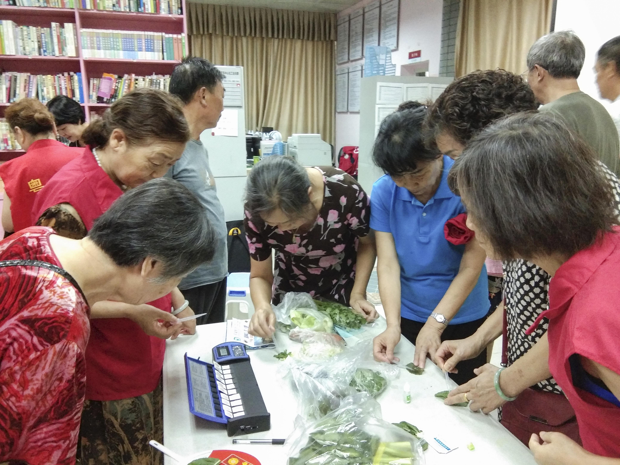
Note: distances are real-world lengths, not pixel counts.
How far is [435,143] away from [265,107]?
260 inches

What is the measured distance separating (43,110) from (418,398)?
2570mm

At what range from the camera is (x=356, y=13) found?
6.93 metres

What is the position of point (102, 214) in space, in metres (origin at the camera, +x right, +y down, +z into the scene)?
(-0.48, -0.04, 1.02)

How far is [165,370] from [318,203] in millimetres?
766

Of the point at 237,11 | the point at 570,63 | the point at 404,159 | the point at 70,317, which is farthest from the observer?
the point at 237,11

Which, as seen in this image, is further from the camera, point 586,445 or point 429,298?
point 429,298

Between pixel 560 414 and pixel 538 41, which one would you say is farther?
pixel 538 41

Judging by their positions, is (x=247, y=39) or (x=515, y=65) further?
(x=247, y=39)

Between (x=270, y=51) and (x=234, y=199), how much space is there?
419cm

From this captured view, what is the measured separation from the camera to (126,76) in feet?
13.7

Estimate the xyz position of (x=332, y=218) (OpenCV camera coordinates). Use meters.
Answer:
(0.09, -0.05, 1.64)

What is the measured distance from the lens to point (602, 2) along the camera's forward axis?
10.8 feet

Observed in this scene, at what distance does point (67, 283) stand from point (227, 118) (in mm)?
3413

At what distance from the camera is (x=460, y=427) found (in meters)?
1.05

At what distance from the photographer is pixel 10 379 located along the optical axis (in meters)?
0.74

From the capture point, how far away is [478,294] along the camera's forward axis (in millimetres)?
1634

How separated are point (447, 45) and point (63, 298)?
5280 mm

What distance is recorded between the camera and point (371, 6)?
6.56m

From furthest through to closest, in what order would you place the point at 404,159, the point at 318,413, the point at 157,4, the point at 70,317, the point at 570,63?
the point at 157,4 → the point at 570,63 → the point at 404,159 → the point at 318,413 → the point at 70,317

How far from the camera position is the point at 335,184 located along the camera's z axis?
5.43ft

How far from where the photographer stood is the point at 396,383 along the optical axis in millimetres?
1234

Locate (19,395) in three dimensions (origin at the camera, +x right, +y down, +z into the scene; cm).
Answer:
(-49, 28, 74)
